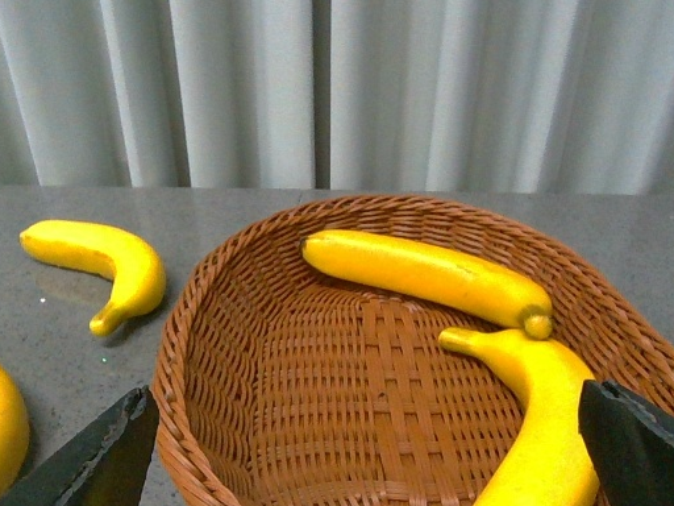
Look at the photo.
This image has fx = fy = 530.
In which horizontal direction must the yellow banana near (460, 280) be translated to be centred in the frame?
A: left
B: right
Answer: A: left
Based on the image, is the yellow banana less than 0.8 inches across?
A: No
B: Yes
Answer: A: No
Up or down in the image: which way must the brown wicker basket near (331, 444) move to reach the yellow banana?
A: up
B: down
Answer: A: up
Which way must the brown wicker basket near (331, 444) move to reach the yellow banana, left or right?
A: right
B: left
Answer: A: right
